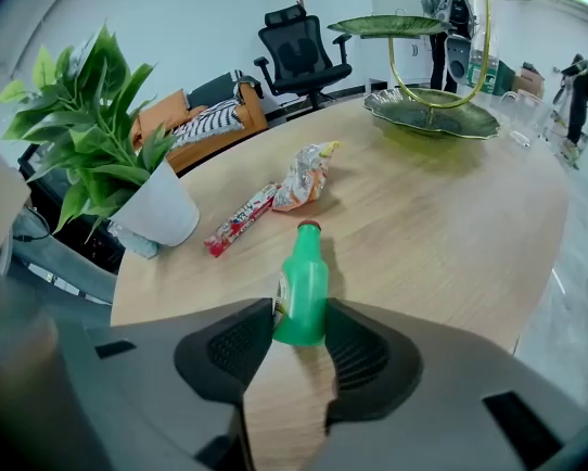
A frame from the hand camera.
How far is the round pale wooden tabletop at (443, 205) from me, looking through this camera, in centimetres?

13.7 centimeters

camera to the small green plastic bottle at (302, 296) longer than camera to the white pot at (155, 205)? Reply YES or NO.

NO

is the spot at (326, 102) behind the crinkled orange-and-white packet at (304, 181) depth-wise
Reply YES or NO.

YES

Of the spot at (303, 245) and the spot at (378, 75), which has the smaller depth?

the spot at (303, 245)

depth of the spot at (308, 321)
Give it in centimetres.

10.0 centimeters

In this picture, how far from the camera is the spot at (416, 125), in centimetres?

19.9 centimeters

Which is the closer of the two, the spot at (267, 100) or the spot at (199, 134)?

the spot at (199, 134)

